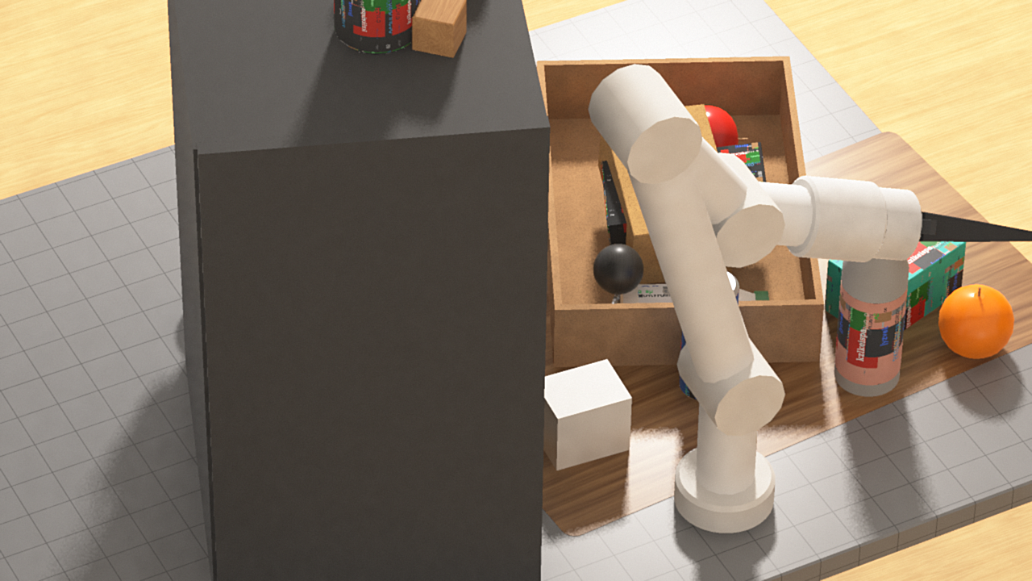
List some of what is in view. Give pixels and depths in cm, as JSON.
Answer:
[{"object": "ball", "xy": [617, 269], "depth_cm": 444.3}]

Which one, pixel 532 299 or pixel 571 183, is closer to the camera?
pixel 532 299

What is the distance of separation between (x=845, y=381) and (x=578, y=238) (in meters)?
0.335

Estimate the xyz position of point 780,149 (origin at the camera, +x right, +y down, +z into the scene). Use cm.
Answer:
(27.1, -14.4, 471.4)

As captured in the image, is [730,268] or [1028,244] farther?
[1028,244]

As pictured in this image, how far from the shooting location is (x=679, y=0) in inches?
192.98

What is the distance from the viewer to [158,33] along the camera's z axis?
19.337 feet

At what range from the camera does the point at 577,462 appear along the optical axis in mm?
4368

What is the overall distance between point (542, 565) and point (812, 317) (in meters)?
0.388

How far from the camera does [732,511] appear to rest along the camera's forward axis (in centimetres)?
428.0

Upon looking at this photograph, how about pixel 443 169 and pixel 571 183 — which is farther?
pixel 571 183

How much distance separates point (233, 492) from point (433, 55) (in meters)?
0.455

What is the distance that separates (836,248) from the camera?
4.177m

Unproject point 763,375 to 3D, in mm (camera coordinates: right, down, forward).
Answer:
(225, 77, 4187)

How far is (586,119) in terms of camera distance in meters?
4.747

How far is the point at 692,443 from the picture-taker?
14.415 ft

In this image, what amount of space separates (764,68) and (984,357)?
1.417 feet

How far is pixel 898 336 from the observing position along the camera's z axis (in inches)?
173.60
